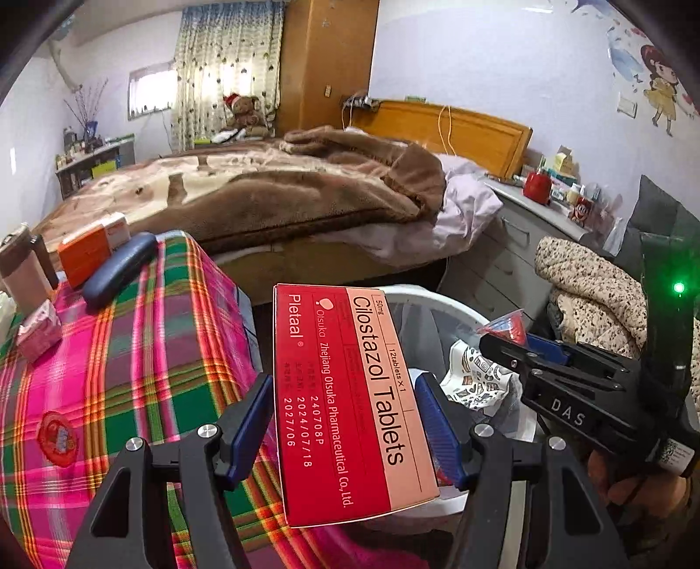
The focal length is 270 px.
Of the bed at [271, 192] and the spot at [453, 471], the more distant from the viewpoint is the bed at [271, 192].
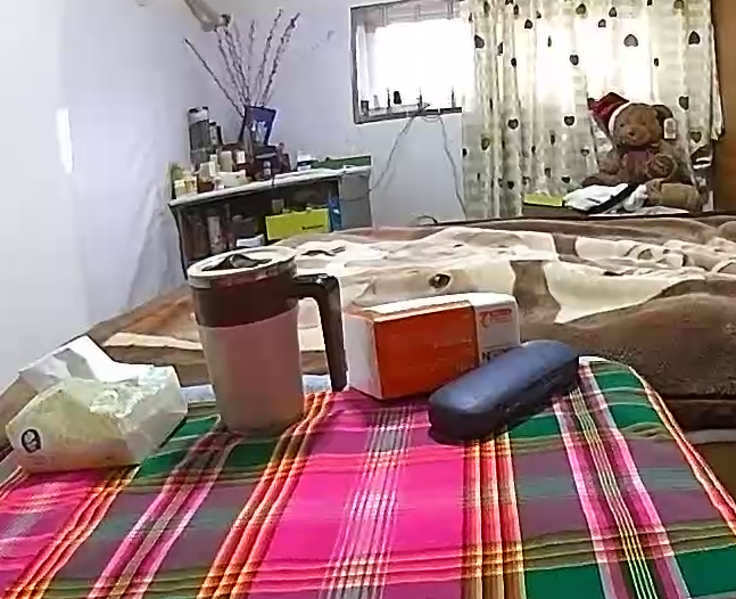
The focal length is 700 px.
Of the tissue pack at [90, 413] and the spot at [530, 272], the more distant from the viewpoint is the spot at [530, 272].
